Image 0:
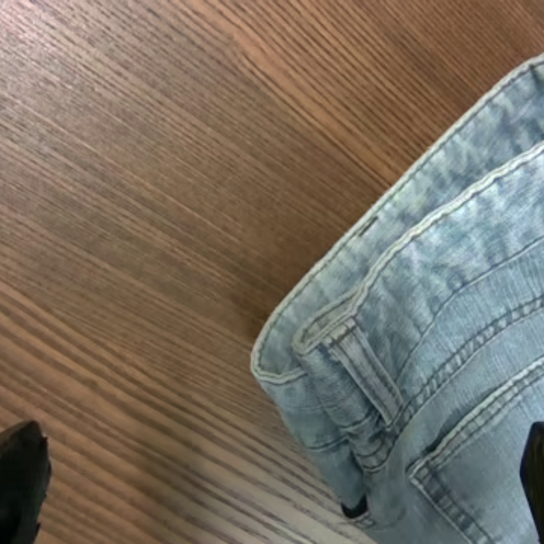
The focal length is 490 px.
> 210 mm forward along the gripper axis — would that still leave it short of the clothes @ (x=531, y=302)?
No
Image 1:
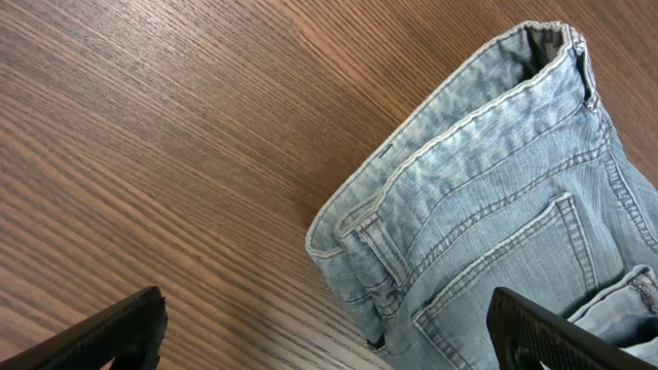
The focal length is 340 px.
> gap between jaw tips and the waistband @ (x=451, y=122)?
149 mm, roughly.
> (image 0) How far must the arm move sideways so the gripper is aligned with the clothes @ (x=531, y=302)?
It's 106 mm to the right.
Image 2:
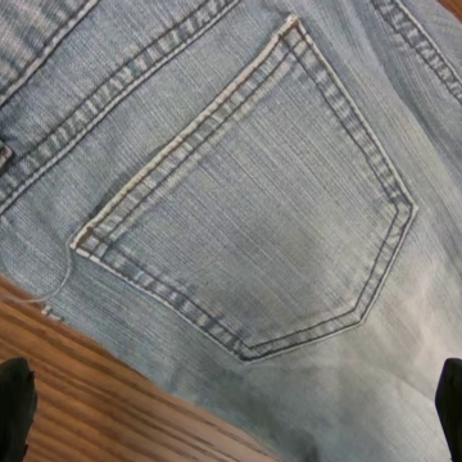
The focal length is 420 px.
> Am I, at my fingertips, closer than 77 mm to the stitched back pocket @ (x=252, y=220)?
No
